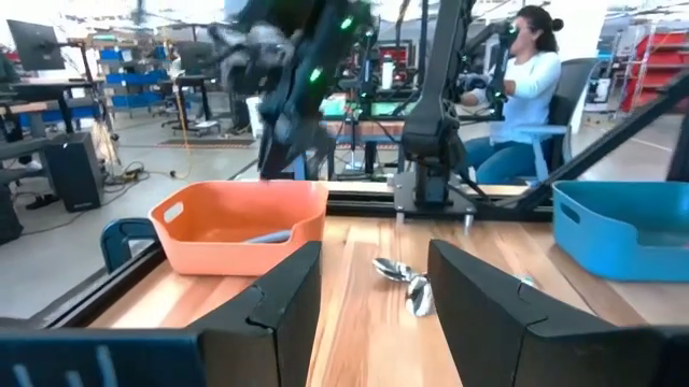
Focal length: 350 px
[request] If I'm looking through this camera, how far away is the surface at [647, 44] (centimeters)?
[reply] approx. 444.6 cm
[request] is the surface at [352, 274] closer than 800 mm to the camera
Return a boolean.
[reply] true
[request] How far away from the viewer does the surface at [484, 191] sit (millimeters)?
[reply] approx. 638 mm
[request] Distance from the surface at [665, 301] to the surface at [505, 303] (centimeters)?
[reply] approx. 42.9 cm
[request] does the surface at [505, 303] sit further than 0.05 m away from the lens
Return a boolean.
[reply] true
